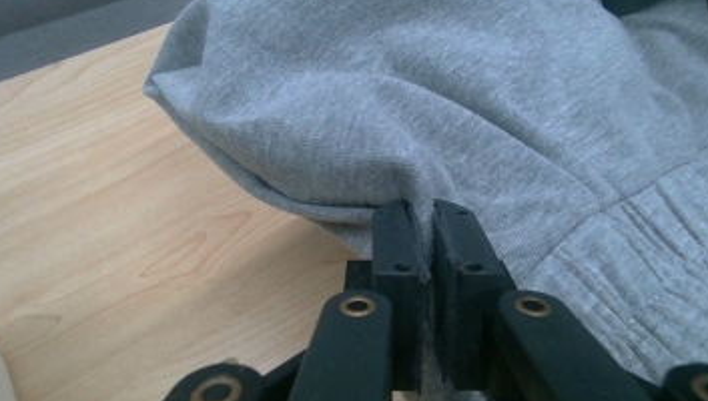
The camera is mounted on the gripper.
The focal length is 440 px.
dist the garment at pixel [510, 93] to pixel [644, 269]	6.7 centimeters
pixel [440, 181]–pixel [103, 225] distance	20.0 centimeters
direct distance pixel [203, 283]–pixel [492, 279]	17.5 centimeters
measured depth of the garment at pixel [510, 93]	12.9 centimeters
